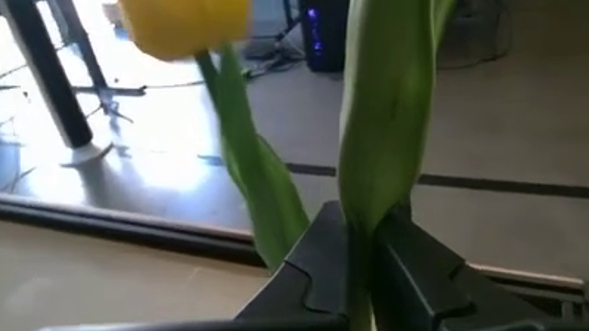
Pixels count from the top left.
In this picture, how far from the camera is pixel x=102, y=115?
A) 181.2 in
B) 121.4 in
B)
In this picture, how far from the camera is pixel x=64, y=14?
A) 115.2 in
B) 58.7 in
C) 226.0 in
A)
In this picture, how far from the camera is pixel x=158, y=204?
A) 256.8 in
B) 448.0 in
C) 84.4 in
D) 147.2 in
C)
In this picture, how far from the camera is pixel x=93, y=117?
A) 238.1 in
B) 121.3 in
B)
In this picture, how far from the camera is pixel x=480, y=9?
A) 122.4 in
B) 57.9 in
A)
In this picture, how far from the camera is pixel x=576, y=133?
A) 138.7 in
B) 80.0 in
B)
